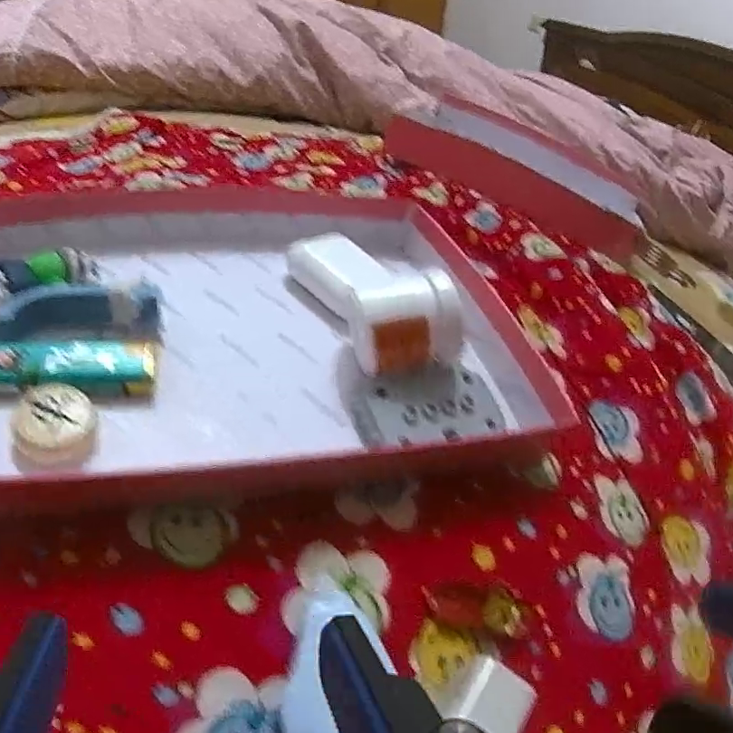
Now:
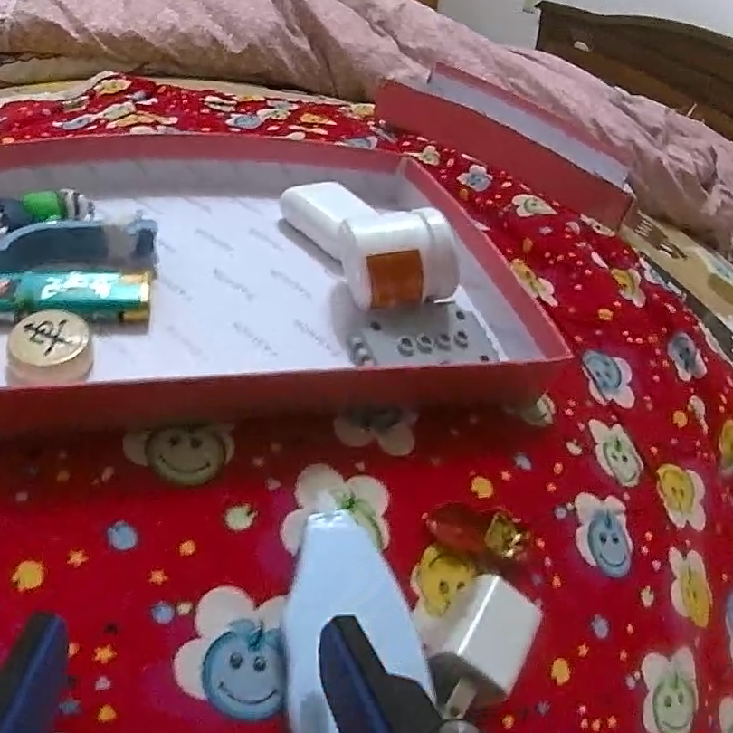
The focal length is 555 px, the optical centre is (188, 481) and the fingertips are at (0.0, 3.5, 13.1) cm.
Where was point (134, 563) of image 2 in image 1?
[138, 646]
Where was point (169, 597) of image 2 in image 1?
[171, 679]
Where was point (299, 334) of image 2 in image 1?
[303, 403]
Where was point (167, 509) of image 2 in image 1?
[171, 591]
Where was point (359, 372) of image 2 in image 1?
[363, 450]
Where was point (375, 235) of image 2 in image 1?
[381, 301]
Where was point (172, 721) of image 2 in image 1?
out of view
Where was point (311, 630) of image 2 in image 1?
[309, 699]
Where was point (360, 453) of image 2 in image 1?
[362, 529]
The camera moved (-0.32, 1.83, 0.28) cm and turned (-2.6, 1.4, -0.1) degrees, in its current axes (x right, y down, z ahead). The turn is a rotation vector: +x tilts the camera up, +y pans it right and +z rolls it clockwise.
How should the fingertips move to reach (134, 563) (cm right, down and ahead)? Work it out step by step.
Match in image 1: (138, 646)
Lens distortion: too large to triangulate
Depth ≈ 16.1 cm
Right of the camera = (x - centre x) * depth / focal length = (134 - 188) * 16.1 / 555 = -1.6 cm
Down from the camera = (y - centre y) * depth / focal length = (563 - 481) * 16.1 / 555 = 2.4 cm
Offset = (right, down, depth) - fingertips = (-1.6, 2.4, 16.1) - (0.0, 3.5, 13.1) = (-1.6, -1.1, 3.0) cm
Between the fingers? no
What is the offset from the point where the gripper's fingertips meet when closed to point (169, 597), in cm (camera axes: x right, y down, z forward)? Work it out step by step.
Match in image 1: (171, 679)
Lens distortion: too large to triangulate
Depth ≈ 15.7 cm
Right of the camera = (x - centre x) * depth / focal length = (169 - 188) * 15.7 / 555 = -0.5 cm
Down from the camera = (y - centre y) * depth / focal length = (597 - 481) * 15.7 / 555 = 3.3 cm
Offset = (right, down, depth) - fingertips = (-0.5, 3.3, 15.7) - (0.0, 3.5, 13.1) = (-0.5, -0.2, 2.6) cm
Between the fingers? no
